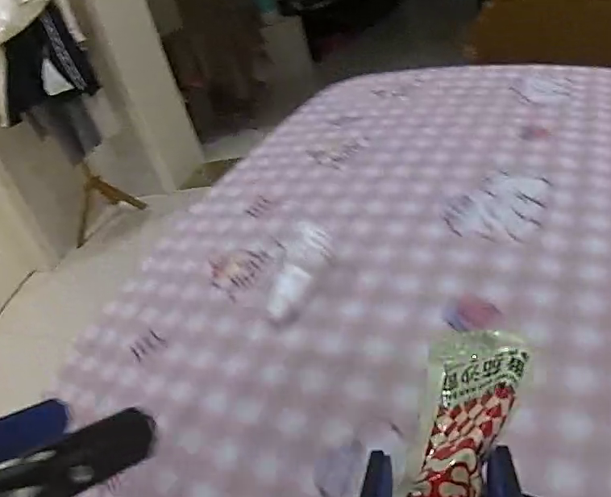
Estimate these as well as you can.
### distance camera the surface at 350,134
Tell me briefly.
I'd say 46.9 centimeters.

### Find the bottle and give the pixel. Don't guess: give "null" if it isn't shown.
297,273

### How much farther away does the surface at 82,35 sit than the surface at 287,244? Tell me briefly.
Around 157.2 centimeters deeper.

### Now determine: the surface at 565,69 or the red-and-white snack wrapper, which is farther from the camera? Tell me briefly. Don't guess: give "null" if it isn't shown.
The surface at 565,69, by depth.

